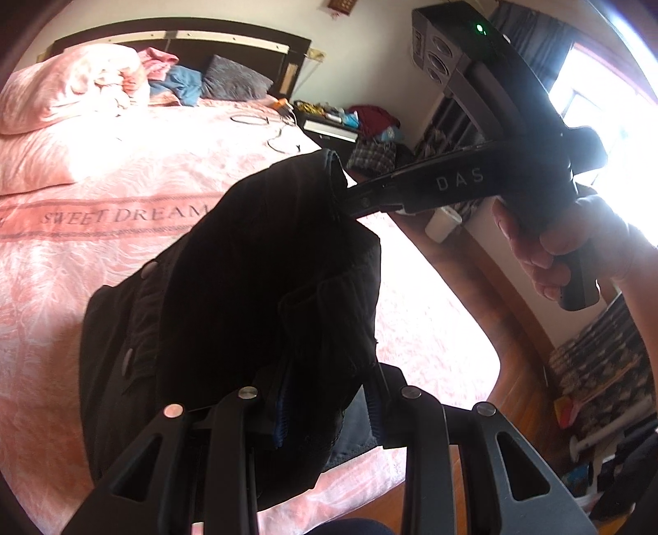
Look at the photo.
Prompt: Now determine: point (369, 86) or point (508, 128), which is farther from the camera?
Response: point (369, 86)

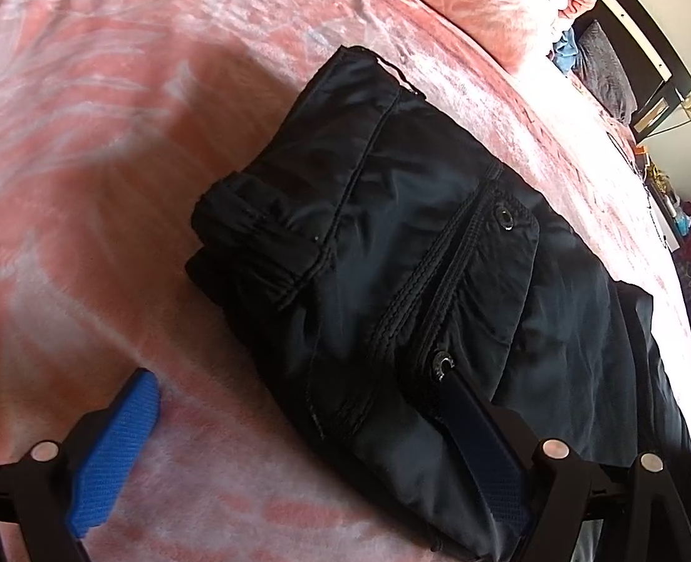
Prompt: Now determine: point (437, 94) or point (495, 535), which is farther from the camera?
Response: point (437, 94)

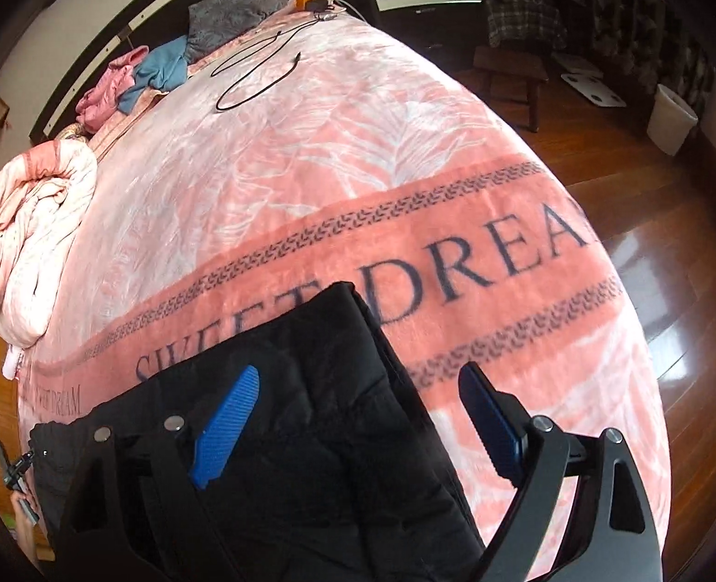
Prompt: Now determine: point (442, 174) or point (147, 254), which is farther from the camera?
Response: point (147, 254)

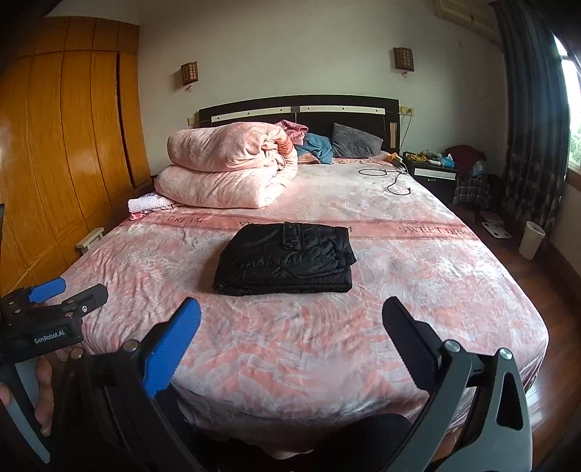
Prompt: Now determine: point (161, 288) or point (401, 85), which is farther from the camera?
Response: point (401, 85)

